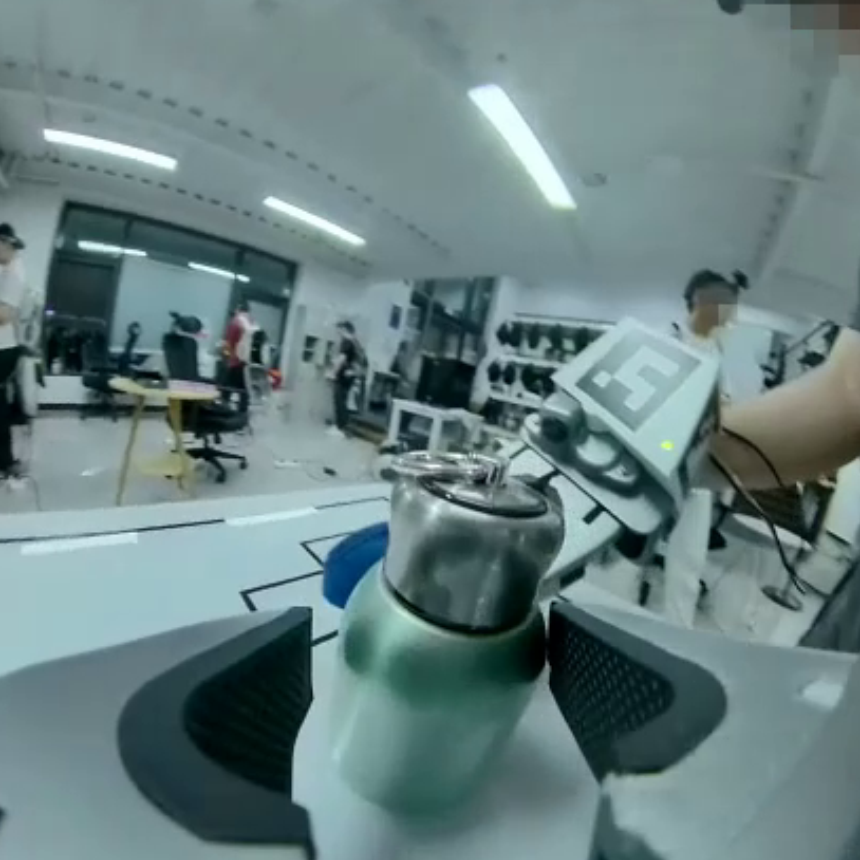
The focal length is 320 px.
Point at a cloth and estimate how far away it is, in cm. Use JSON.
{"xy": [353, 563], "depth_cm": 15.6}
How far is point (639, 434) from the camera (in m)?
0.140
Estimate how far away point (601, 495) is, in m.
0.162
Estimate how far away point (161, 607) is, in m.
0.158
